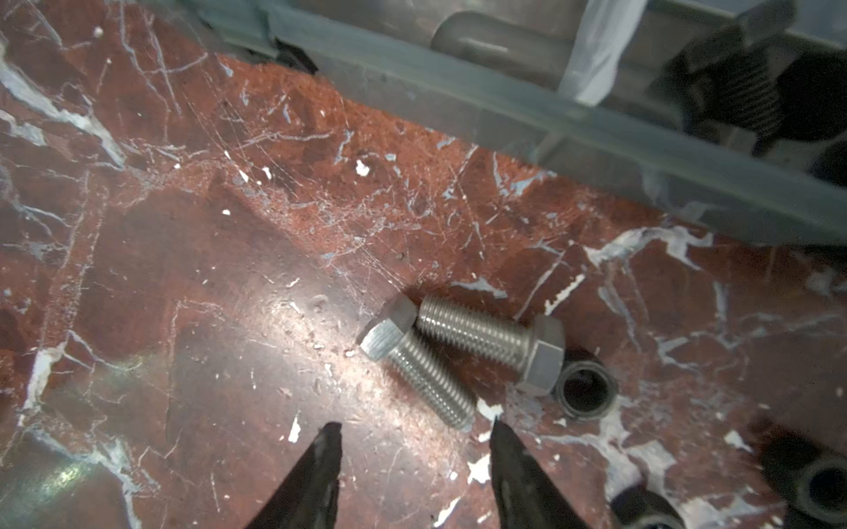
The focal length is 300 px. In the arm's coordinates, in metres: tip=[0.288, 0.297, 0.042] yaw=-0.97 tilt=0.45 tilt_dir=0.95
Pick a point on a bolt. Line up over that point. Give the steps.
Bolt: pixel (389, 338)
Going straight down, the gripper lands at: (421, 389)
Offset right in the image ≈ -0.009 m
Offset up in the image ≈ 0.026 m
Image right, in the arm's axes = (cos(yaw), sin(yaw)) = (cos(-0.97), sin(-0.97)) = (0.565, -0.825)
Image up, in the arm's axes = (-sin(yaw), cos(yaw)) = (0.825, 0.565)
Move = offset right × image right + offset up × image up = -0.009 × (0.565, -0.825) + 0.026 × (0.825, 0.565) = (0.016, 0.022) m
Target = tip + move = (0.288, 0.297) + (0.016, 0.022) = (0.304, 0.319) m
Length of the move = √(0.016² + 0.022²) = 0.027 m
Already lined up (within 0.02 m)? 0.027 ≥ 0.02, so no
